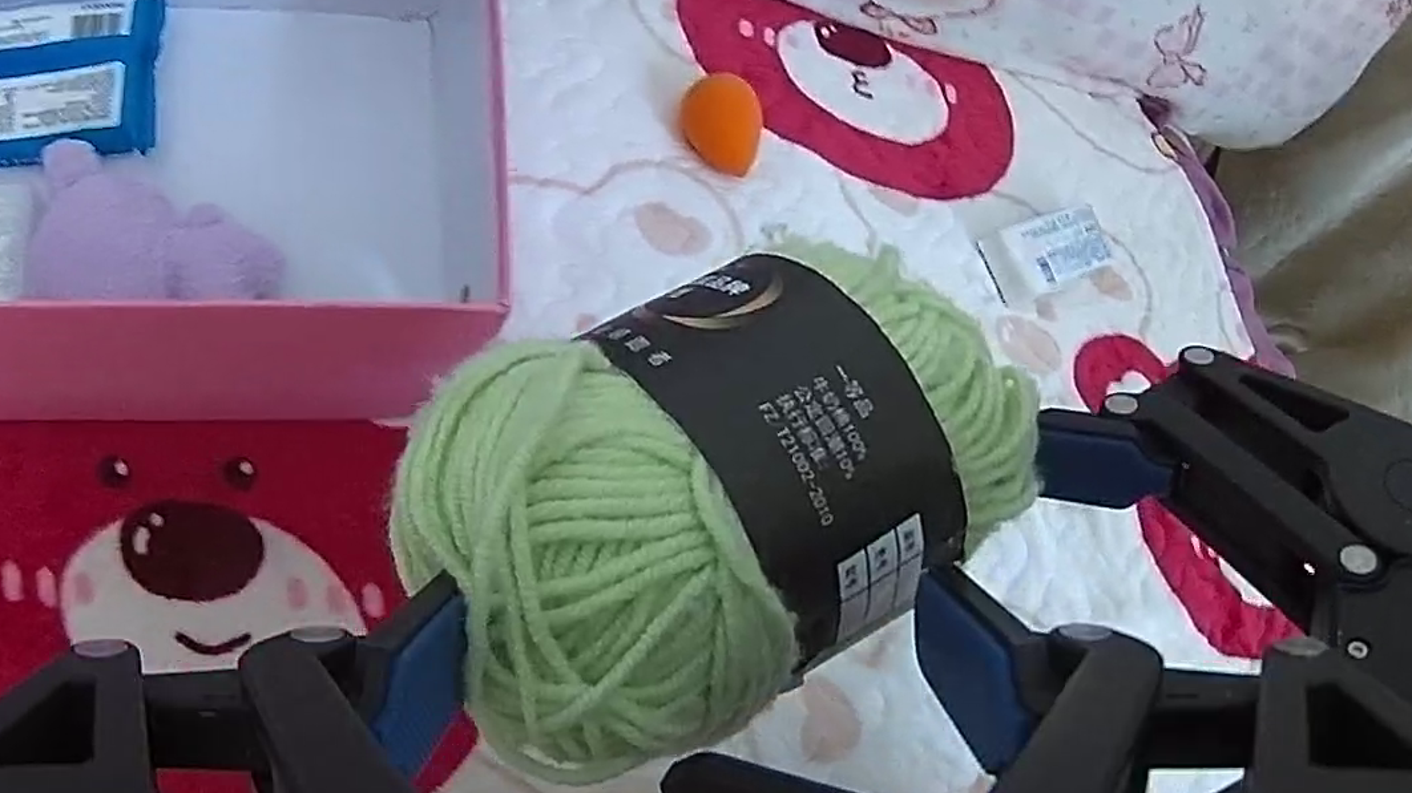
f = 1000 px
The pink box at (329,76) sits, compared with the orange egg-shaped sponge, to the left in the photo.
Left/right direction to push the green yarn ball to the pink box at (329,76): left.
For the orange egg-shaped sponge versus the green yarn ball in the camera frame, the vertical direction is up.
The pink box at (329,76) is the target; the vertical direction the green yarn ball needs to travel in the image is up.
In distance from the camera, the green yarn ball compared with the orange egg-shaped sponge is closer.
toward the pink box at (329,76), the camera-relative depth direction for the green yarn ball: farther
